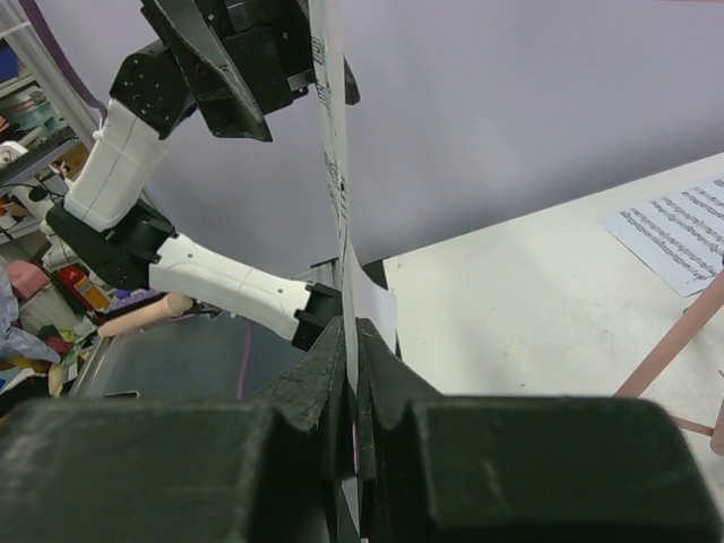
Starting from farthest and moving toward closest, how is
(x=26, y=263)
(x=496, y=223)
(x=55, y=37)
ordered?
(x=26, y=263) > (x=496, y=223) > (x=55, y=37)

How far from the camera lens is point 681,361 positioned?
1.651 feet

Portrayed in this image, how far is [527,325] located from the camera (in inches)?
24.14

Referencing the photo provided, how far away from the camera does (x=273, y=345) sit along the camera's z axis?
2.482 ft

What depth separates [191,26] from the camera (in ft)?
0.782

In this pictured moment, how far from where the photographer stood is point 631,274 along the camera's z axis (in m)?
0.620

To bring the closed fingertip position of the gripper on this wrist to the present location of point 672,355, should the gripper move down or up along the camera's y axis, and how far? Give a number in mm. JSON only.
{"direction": "down", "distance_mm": 41}

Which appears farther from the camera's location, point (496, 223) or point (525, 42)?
point (496, 223)

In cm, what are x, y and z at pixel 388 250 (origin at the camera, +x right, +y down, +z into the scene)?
(5.7, -3.8, 88.3)

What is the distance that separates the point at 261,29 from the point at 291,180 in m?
0.503

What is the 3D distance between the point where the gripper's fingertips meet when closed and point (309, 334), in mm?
409

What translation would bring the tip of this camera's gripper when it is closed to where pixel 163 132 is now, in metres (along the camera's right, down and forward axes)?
(-0.178, -0.145, 0.259)

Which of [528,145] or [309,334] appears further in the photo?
[528,145]

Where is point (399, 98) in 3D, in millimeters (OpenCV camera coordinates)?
(64, -272, 708)

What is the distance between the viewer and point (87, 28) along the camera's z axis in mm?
587

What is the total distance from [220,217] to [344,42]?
36.7 cm

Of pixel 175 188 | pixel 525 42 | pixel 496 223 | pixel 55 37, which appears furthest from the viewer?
pixel 496 223

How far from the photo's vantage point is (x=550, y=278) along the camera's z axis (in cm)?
66.5

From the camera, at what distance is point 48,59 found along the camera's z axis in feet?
1.892

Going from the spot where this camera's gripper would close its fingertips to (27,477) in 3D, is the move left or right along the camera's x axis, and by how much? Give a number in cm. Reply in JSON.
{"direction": "left", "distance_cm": 2.0}

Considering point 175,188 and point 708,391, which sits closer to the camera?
point 708,391

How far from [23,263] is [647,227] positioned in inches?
104.38

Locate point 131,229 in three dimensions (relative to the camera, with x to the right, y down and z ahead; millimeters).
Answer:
(-273, -49, 531)

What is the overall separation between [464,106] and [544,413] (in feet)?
2.501

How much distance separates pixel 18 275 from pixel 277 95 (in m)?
2.475

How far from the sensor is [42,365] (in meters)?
2.095

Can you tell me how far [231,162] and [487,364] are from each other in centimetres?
51.2
